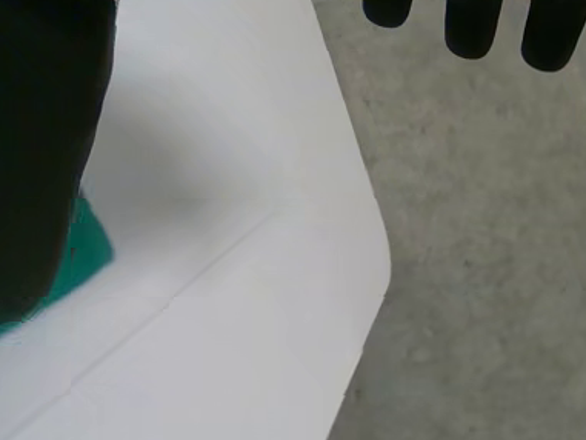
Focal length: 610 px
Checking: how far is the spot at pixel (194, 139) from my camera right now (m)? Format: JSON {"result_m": 0.288}
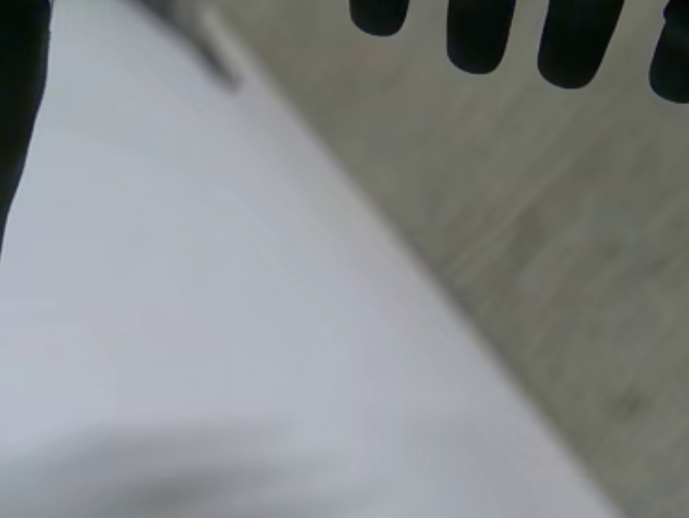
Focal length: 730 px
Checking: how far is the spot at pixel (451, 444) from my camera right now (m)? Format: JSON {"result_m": 0.466}
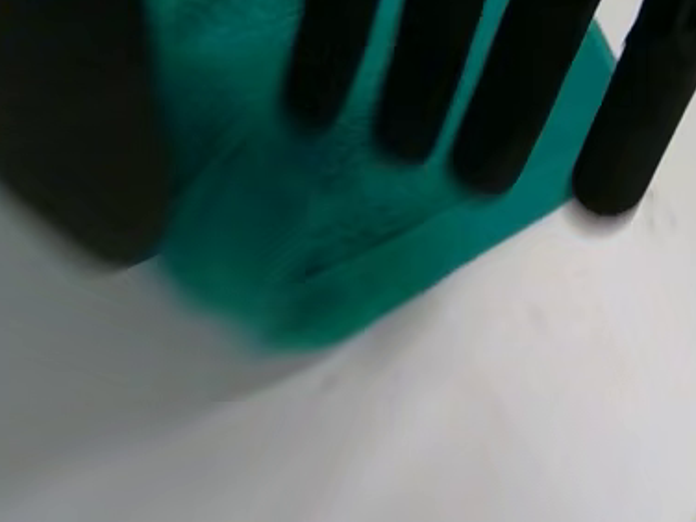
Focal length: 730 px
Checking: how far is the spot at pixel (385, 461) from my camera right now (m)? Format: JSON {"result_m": 0.214}
